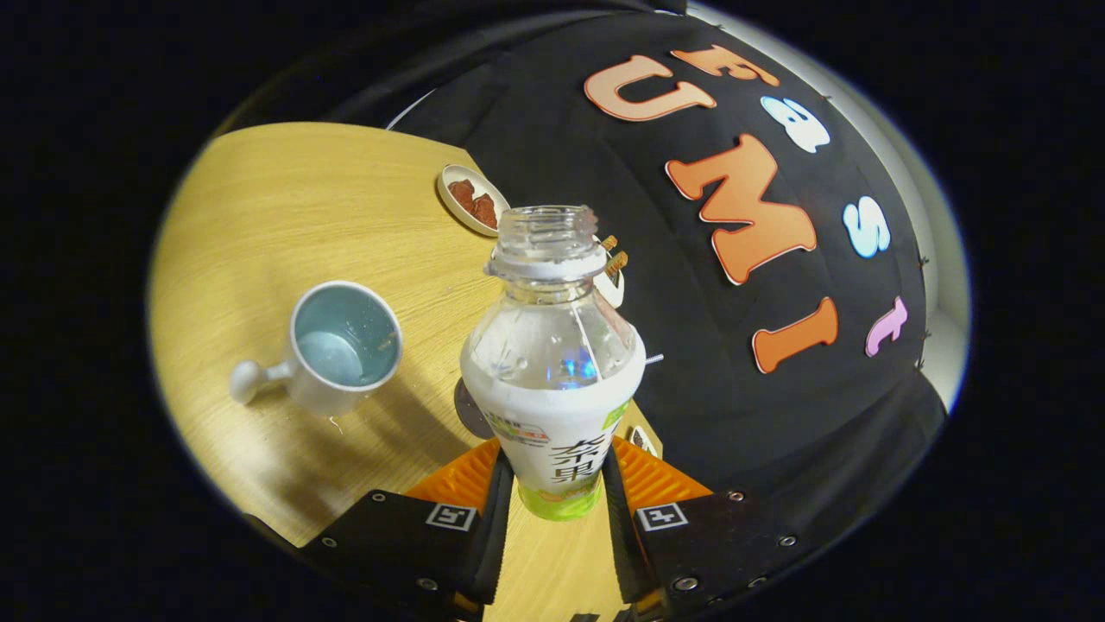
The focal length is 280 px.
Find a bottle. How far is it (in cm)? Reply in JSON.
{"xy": [554, 351], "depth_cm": 7.6}
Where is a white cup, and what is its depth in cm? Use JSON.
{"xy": [343, 352], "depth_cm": 20.0}
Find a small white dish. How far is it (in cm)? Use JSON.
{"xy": [454, 174], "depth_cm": 53.7}
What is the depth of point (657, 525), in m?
0.061
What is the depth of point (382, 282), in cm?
29.3
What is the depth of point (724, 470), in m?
0.739
